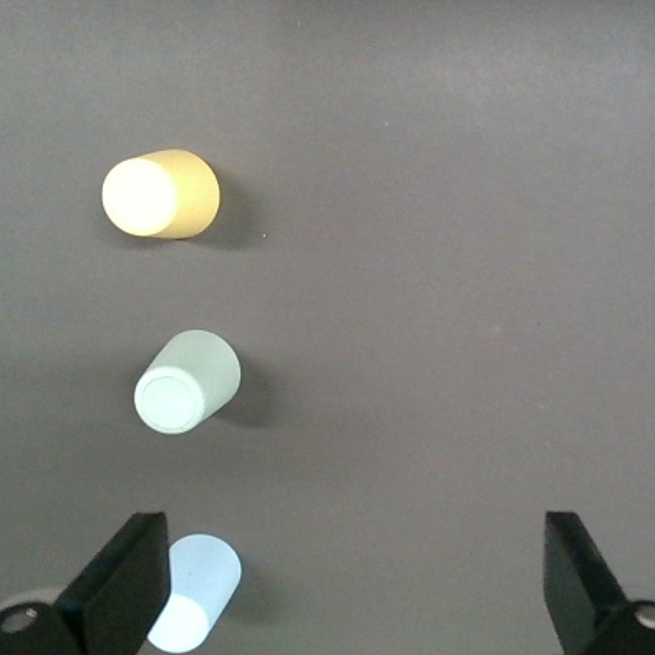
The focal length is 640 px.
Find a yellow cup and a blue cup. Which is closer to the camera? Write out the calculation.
Yellow cup: pixel (161, 196), depth: about 47.1 cm
Blue cup: pixel (196, 592), depth: about 55.1 cm
Compare the depths: 47.1 < 55.1
Closer: yellow cup
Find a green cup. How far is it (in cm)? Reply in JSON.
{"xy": [186, 382], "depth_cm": 49.5}
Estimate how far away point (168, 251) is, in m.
0.56
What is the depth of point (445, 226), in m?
0.56
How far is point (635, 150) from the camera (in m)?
0.55
